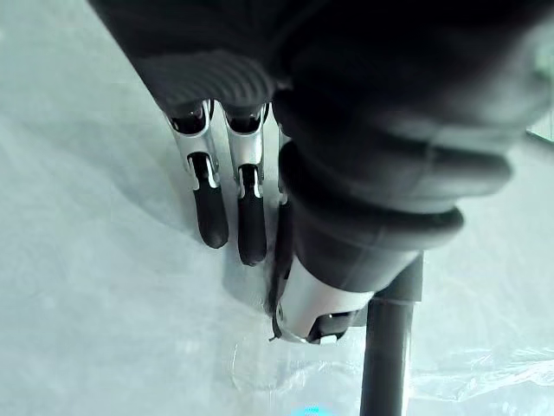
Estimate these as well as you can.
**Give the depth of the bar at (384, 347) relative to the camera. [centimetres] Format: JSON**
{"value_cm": 8}

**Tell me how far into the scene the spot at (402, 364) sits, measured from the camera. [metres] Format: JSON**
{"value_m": 0.08}

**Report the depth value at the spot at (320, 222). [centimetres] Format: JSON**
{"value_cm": 6}

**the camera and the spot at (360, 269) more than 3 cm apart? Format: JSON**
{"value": true}

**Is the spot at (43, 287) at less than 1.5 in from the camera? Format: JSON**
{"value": false}

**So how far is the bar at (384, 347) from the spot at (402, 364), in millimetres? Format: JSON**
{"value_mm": 7}

